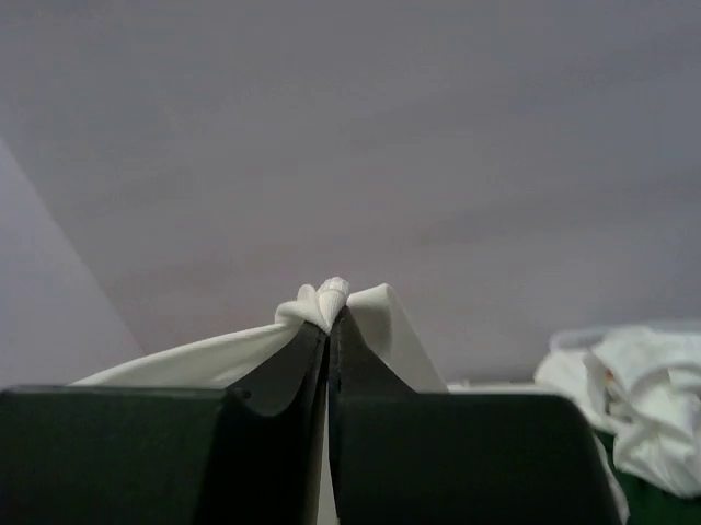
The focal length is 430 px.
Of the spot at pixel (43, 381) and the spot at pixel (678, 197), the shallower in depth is the spot at pixel (678, 197).
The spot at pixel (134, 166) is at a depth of 79.1 cm.
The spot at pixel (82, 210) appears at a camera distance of 87.2 cm.
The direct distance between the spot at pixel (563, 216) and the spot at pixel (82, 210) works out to 91.0 cm.
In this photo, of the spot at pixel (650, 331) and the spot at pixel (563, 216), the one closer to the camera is the spot at pixel (650, 331).
